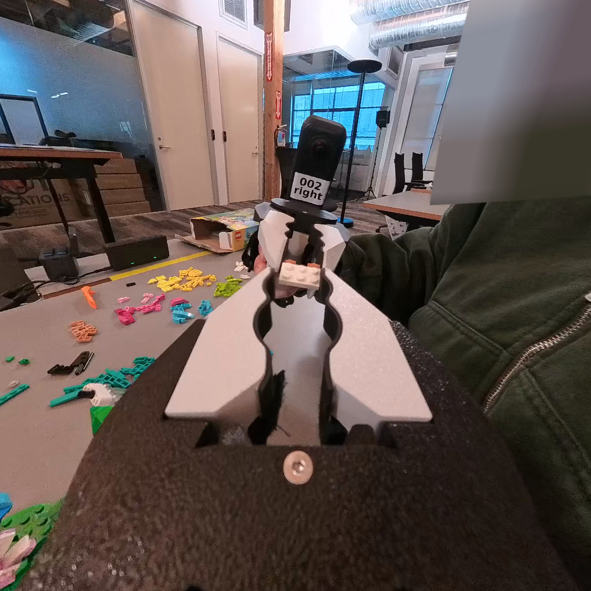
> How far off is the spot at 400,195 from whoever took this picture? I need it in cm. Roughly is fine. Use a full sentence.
Seen from the camera, the spot at 400,195 lies at a depth of 224 centimetres.
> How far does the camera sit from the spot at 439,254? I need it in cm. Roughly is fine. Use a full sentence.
The spot at 439,254 lies at roughly 36 centimetres from the camera.
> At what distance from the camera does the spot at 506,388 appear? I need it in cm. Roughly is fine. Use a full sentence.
From the viewpoint of this photo, the spot at 506,388 is 16 centimetres away.
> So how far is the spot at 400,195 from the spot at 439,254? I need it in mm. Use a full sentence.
The real-world distance between the spot at 400,195 and the spot at 439,254 is approximately 2187 millimetres.
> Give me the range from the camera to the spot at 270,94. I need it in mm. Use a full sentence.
Relative to the camera, the spot at 270,94 sits at a depth of 3225 millimetres.
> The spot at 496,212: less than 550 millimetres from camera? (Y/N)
Y
